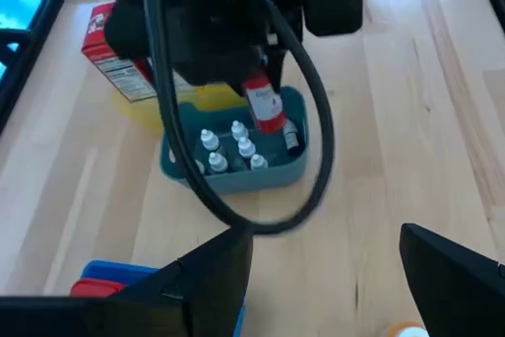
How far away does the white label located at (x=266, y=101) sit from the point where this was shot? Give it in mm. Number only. 299
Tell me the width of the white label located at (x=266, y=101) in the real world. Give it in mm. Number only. 29
